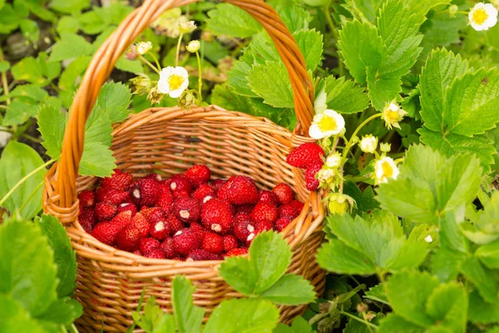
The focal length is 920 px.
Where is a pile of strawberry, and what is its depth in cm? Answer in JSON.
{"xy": [185, 213], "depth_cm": 51.9}
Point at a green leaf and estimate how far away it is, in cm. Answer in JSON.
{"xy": [61, 254], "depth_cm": 43.0}
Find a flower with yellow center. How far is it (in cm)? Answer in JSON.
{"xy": [326, 125], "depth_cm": 47.1}
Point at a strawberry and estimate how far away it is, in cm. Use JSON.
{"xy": [305, 155], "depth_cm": 47.5}
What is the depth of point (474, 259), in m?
0.399
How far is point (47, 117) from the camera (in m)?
0.481
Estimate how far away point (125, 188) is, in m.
0.539
